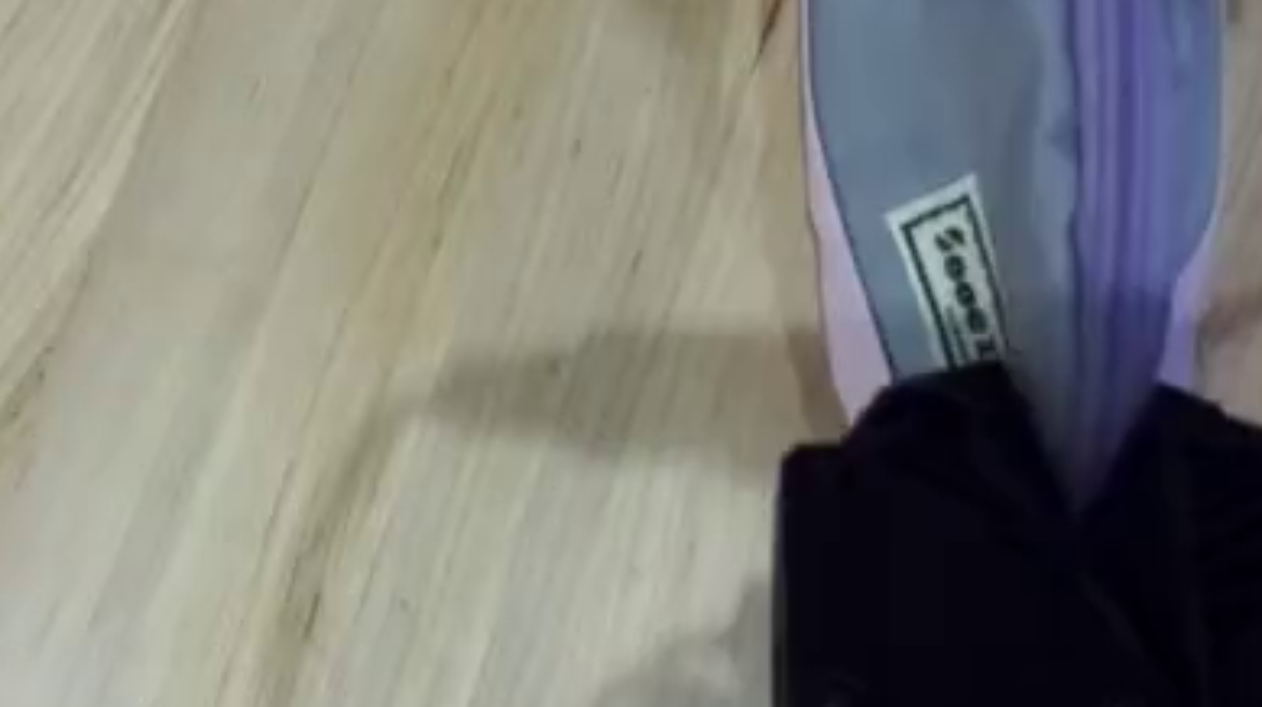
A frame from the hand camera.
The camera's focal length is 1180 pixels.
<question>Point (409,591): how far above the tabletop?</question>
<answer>Around 0 inches</answer>
